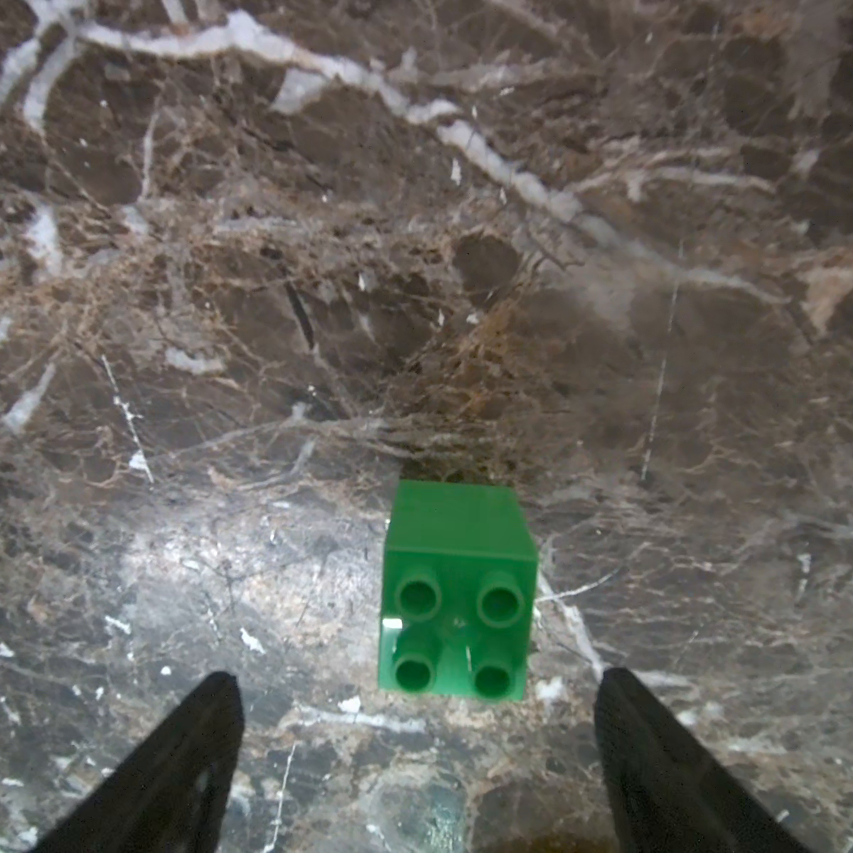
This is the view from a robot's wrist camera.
the move, not forward, that aims the claw at the small green square brick at (x=460, y=555)? A rough figure will do. Don't use digits.
Answer:
Right by eight millimetres, up by twenty-three millimetres.
Distance from the jaw tips to the small green square brick at (x=460, y=555) along the approach axis? A rough figure will do. Don't use digits.
Answer:
Twelve millimetres.
